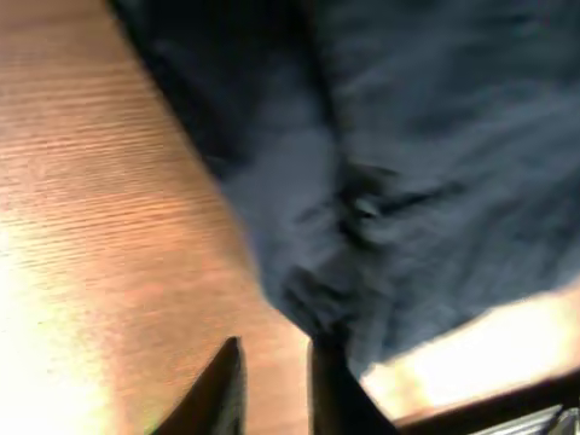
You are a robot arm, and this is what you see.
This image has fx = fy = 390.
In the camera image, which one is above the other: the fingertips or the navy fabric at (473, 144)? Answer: the navy fabric at (473, 144)
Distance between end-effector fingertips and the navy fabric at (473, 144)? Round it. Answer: 0.13 meters
